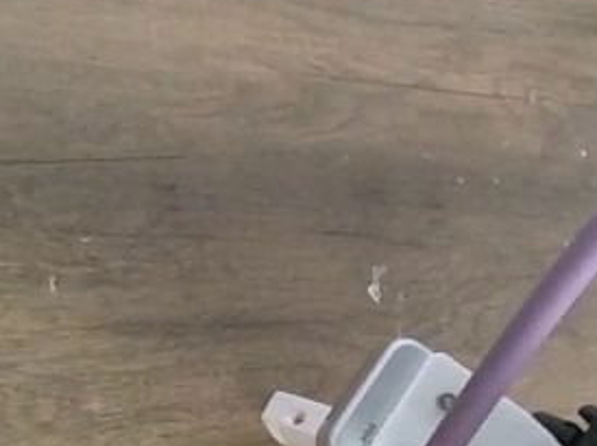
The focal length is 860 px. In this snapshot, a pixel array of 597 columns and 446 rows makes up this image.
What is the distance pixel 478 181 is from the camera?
507mm

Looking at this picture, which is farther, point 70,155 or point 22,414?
point 70,155

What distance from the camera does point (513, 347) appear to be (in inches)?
6.41

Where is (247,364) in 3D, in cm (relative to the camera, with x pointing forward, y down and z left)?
(35.6, 6.0, 2.2)

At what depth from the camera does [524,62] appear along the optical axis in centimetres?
59.1

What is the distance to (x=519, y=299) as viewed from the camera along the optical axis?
0.489m

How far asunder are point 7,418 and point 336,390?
0.497 feet

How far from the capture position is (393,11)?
1.705 feet

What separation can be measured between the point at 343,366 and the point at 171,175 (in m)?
0.116

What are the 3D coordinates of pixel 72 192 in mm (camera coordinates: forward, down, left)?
(336, -12, 89)

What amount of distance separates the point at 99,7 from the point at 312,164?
0.409ft

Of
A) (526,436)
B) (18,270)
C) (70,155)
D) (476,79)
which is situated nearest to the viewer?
(526,436)

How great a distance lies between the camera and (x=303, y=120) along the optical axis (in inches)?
17.10

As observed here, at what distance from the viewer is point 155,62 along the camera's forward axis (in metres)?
0.389

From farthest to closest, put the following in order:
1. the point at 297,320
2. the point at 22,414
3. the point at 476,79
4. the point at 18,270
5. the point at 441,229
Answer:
the point at 476,79, the point at 441,229, the point at 297,320, the point at 18,270, the point at 22,414

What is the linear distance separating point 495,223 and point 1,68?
291 millimetres

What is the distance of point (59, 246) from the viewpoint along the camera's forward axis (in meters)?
0.323

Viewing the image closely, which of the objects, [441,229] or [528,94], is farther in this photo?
[528,94]

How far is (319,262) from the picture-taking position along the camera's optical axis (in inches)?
15.90

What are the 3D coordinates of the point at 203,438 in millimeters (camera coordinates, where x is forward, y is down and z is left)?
(329, 85, 37)

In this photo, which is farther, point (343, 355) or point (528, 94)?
point (528, 94)

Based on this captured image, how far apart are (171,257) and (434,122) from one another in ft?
0.695

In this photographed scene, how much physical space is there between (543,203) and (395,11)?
0.490 ft
